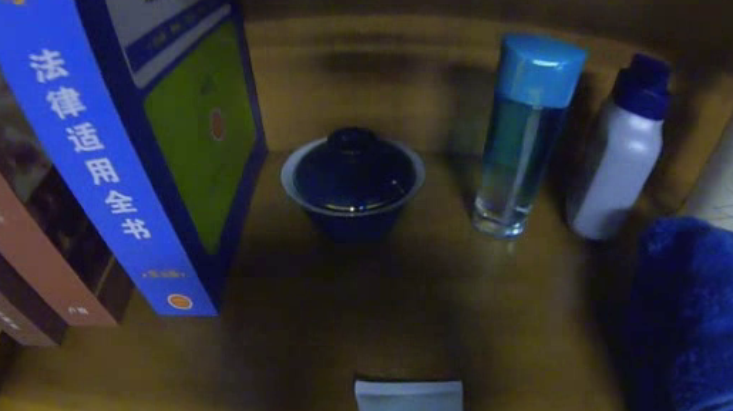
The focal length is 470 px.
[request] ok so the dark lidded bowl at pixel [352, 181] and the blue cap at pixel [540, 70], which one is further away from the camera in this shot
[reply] dark lidded bowl
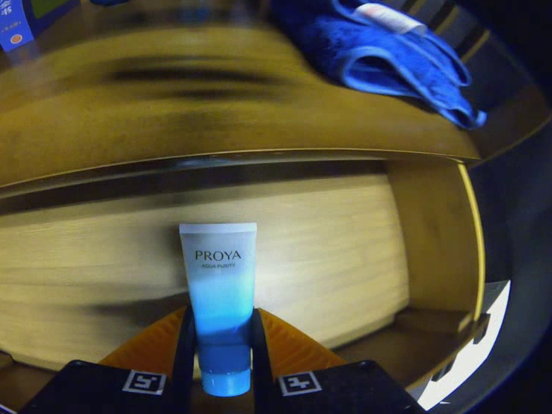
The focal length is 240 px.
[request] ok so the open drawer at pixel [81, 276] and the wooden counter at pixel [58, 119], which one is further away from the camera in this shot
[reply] open drawer
